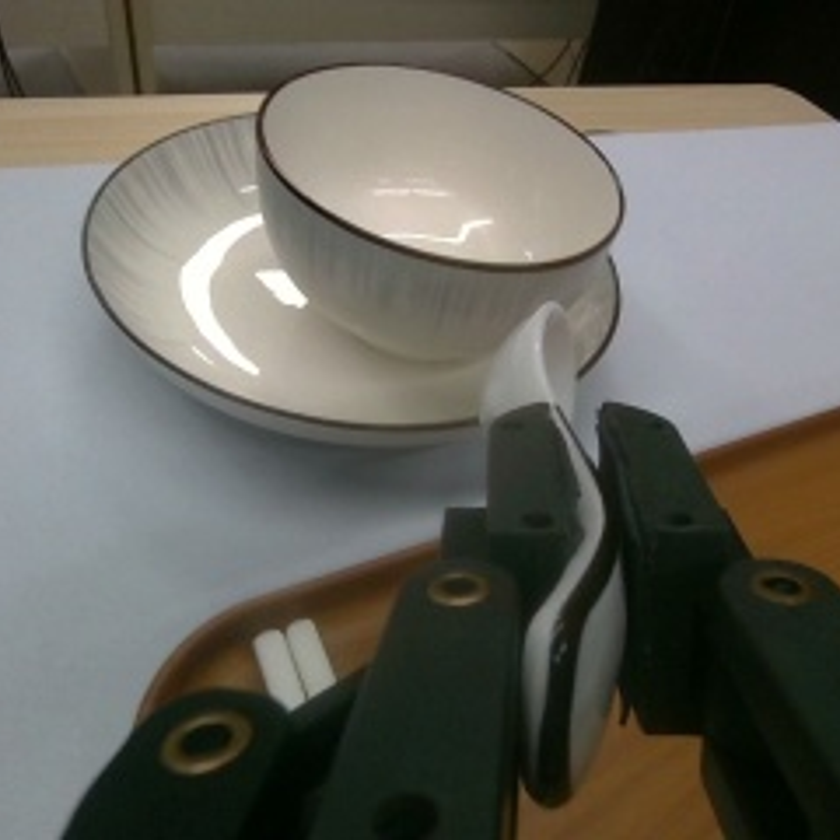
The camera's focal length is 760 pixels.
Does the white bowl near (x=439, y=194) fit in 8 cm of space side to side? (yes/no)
No

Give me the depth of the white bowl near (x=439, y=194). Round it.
28 cm

